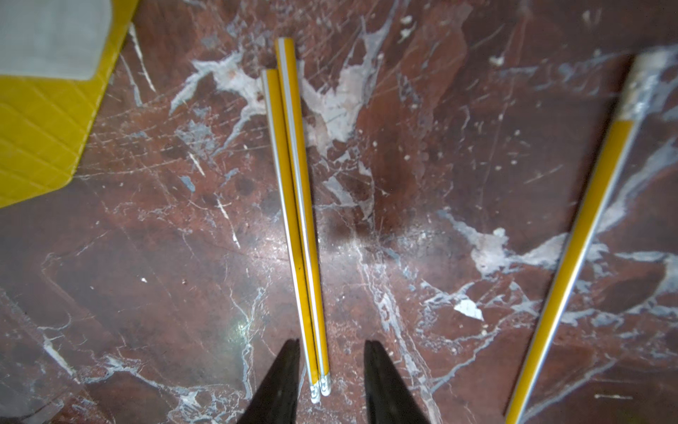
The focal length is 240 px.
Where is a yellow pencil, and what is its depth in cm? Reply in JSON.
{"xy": [286, 45], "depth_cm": 9.0}
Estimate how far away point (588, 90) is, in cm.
8.6
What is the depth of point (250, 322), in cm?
15.3
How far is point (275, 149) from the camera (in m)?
0.104
